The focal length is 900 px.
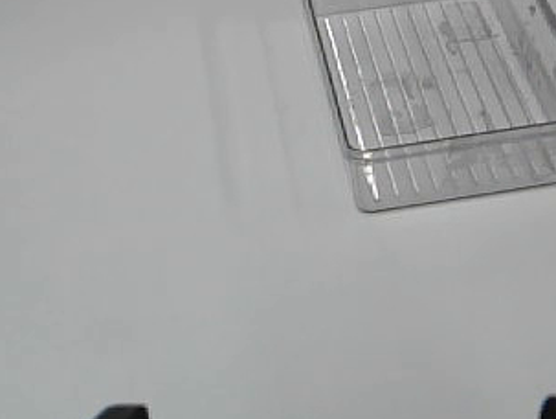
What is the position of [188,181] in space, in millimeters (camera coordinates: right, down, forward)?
(-49, -15, 499)

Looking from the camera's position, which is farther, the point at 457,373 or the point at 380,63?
the point at 380,63

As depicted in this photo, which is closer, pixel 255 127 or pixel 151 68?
pixel 255 127

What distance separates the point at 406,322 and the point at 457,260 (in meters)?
0.047

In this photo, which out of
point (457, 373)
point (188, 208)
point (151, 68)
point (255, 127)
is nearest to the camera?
point (457, 373)

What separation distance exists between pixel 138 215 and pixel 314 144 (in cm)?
10.6

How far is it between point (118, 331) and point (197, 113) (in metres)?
0.155

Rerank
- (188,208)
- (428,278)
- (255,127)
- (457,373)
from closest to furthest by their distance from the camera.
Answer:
(457,373), (428,278), (188,208), (255,127)

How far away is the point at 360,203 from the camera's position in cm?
47.8

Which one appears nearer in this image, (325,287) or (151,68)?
(325,287)

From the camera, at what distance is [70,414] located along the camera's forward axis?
40.8cm

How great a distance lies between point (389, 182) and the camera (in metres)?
0.467

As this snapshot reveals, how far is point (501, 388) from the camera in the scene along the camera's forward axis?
0.398 m

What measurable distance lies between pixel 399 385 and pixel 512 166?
13.9 centimetres

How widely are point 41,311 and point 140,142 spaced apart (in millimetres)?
121

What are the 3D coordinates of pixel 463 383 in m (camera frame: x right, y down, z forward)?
(0.083, 0.078, 0.401)

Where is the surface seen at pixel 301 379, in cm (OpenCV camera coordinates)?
(1.1, 7.7, 41.0)

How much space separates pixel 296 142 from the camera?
20.25 inches

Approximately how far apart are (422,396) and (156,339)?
127 mm

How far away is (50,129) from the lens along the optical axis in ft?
1.752

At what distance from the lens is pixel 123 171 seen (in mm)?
508

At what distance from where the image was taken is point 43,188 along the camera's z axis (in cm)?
50.3

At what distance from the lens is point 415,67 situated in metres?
0.550
